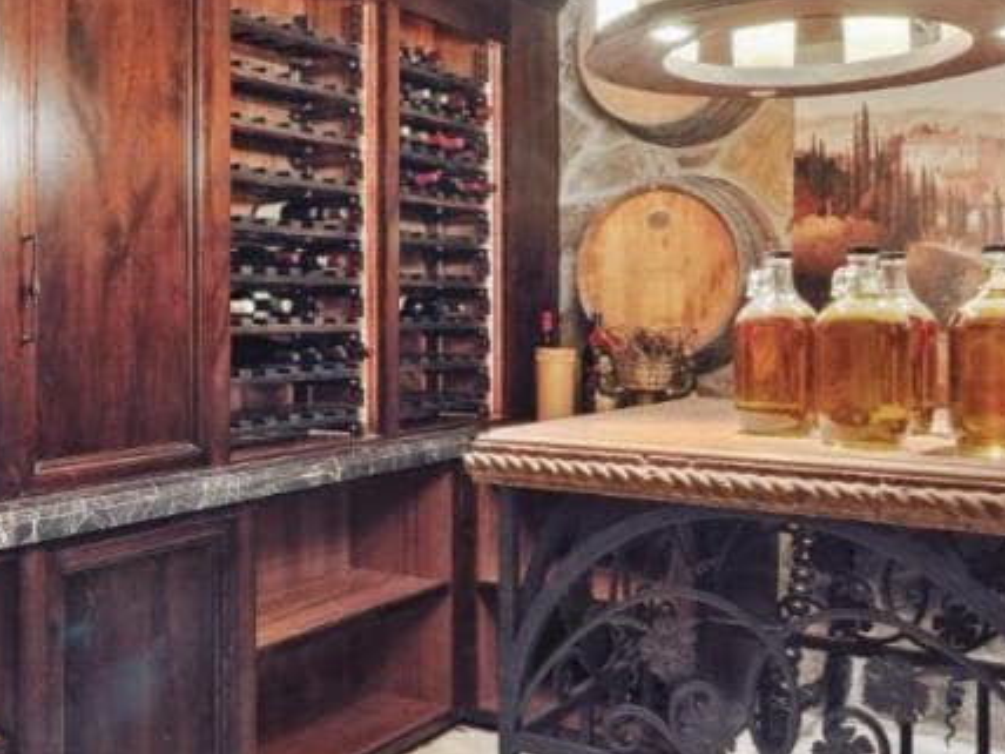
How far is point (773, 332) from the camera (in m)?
2.066
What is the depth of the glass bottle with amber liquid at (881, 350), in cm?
186.4
